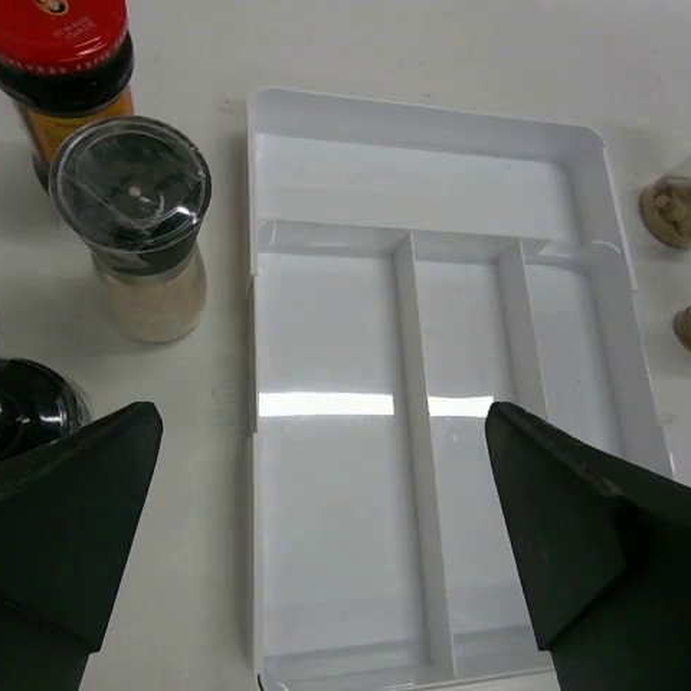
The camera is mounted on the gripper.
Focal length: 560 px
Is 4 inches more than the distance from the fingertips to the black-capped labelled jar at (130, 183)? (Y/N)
N.
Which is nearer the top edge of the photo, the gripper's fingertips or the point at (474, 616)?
The gripper's fingertips.
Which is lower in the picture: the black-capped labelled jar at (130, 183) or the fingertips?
The fingertips.
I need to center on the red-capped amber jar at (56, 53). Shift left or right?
left
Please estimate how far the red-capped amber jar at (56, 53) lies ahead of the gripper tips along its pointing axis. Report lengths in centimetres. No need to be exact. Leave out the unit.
16
